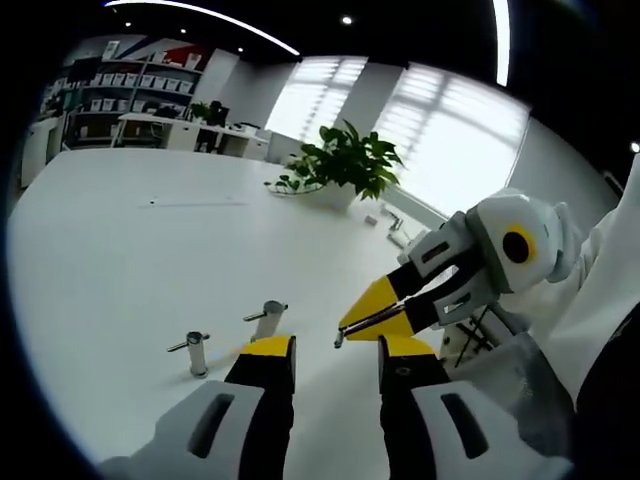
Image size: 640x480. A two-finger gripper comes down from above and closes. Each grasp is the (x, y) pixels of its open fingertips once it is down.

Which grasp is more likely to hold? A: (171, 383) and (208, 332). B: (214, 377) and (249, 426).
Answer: A

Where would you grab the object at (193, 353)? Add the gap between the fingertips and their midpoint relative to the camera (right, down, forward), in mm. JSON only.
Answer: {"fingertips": [[186, 329], [202, 385]], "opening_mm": 57, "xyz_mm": [-118, 94, 131]}

